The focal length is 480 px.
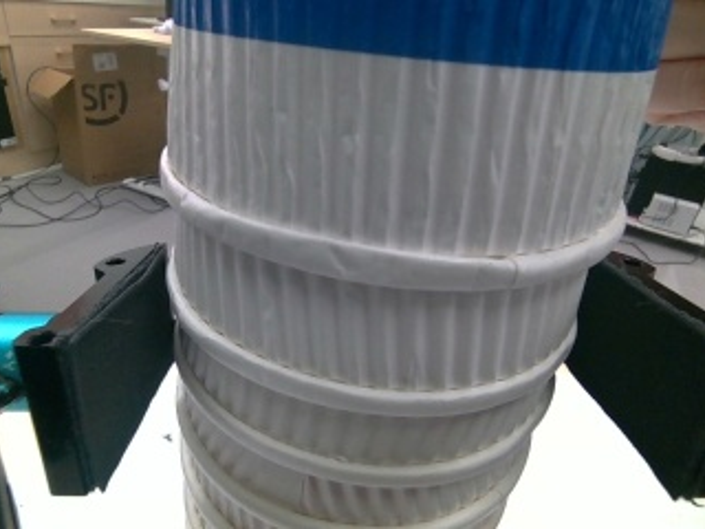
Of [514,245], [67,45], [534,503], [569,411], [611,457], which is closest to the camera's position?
[514,245]

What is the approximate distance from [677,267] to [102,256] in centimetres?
250.6

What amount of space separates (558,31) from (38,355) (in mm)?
70

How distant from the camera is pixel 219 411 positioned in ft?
0.226

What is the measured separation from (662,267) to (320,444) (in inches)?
103.34

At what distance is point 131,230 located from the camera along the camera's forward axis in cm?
198.0

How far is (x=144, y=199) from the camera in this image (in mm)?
2256

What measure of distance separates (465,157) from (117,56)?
2.602 meters

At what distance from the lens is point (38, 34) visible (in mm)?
2195

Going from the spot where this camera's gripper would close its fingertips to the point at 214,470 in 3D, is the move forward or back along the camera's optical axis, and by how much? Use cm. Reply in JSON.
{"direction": "back", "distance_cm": 3.9}

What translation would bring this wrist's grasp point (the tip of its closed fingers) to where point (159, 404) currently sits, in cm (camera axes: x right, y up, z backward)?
(-17.0, -11.4, -29.0)

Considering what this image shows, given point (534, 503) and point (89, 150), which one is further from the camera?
point (89, 150)

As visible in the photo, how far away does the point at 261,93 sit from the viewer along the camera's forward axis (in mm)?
49

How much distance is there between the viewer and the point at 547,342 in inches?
2.60

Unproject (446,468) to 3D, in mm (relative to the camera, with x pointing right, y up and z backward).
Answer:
(13, -28, -66)

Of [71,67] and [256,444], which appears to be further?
[71,67]

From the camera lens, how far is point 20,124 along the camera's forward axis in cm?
226.6

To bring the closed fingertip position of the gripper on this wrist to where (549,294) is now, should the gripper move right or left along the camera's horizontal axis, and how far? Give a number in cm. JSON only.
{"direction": "right", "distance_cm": 2.2}

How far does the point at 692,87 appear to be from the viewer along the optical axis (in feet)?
0.471

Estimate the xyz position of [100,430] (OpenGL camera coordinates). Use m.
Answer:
(-0.037, -0.024, -0.067)

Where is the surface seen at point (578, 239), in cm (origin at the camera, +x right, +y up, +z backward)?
(2.7, 0.3, -5.9)

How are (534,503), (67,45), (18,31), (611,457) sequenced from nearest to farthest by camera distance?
(534,503)
(611,457)
(18,31)
(67,45)

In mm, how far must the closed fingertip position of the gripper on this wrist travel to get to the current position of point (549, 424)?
407

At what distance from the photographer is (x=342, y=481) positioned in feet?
0.208

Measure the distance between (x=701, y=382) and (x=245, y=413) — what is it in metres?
0.065

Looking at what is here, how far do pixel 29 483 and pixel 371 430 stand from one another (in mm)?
378
